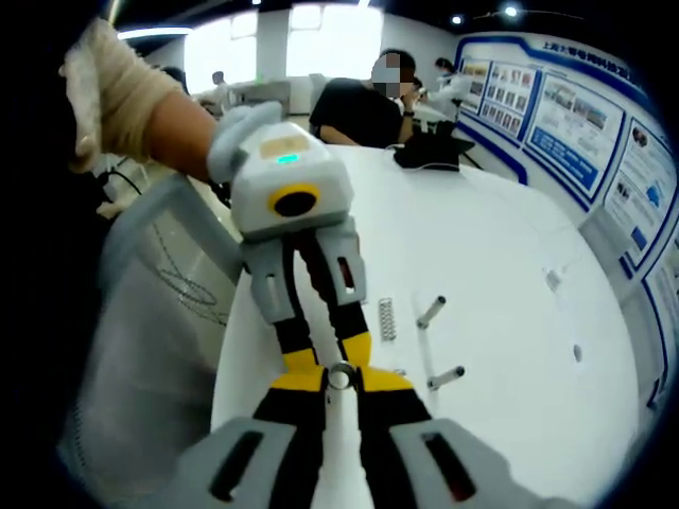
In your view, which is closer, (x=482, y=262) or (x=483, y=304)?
(x=483, y=304)

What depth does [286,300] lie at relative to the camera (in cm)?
14.4

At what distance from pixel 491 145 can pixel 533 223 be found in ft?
9.325

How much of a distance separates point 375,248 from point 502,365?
0.260 metres

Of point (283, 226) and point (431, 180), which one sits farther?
point (431, 180)

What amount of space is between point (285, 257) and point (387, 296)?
169 mm

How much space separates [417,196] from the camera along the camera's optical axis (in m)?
0.463

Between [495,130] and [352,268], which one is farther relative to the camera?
[495,130]

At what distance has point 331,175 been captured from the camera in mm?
106

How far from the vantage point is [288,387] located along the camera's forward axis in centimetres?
7.7

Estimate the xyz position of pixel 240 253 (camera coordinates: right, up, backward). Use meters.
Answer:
(-0.149, 0.012, -0.301)

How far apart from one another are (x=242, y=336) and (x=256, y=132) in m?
0.214

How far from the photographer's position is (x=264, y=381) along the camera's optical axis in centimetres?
20.1

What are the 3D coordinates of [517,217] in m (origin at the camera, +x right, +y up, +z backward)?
(0.489, 0.126, -0.480)

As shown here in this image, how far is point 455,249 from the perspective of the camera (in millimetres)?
359

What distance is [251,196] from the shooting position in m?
0.100

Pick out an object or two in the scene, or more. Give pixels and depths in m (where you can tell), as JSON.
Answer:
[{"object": "pin", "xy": [431, 310], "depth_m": 0.230}, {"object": "spring", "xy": [342, 375]}, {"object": "person", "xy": [370, 106], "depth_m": 0.909}]

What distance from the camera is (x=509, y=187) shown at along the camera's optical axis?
0.624m
